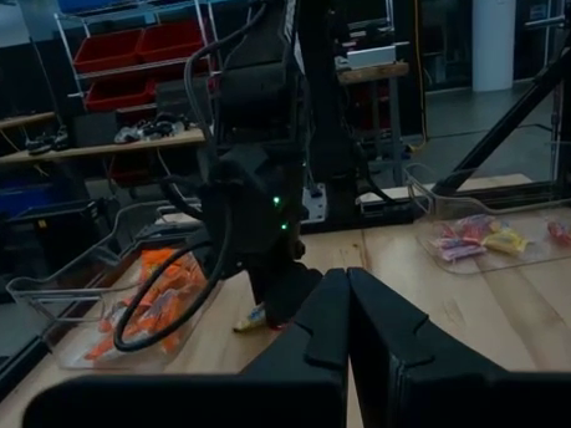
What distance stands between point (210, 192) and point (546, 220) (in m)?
0.515

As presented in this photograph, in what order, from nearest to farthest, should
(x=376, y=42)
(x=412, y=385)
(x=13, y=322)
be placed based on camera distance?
(x=412, y=385), (x=13, y=322), (x=376, y=42)

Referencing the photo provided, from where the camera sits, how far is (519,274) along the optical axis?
1.539 ft

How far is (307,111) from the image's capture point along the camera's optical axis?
35.2 centimetres

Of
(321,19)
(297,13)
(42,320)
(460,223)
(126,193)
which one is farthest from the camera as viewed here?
(126,193)

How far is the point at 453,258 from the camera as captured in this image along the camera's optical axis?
512 mm

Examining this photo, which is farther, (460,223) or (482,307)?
(460,223)

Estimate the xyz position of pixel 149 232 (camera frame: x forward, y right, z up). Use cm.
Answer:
(74.5, -24.6, -3.3)

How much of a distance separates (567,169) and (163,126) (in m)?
2.408

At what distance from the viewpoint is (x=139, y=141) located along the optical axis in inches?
98.40

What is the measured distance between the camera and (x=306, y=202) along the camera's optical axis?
74.5cm

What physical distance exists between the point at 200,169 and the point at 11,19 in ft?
7.678

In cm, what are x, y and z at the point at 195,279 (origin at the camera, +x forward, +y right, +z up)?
(52.5, -11.5, -8.4)

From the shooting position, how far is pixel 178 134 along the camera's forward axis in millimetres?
2608

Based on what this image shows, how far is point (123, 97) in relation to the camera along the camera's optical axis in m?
3.329

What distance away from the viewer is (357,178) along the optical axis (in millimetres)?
656

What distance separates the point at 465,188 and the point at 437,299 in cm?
33.8

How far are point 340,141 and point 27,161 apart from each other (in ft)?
9.250

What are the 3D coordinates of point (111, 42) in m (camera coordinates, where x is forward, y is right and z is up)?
(3.404, -1.444, 1.421)

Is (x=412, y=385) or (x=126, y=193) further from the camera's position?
(x=126, y=193)

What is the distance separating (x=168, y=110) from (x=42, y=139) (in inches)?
35.76

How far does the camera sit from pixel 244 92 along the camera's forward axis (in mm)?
340

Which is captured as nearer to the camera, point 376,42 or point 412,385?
point 412,385
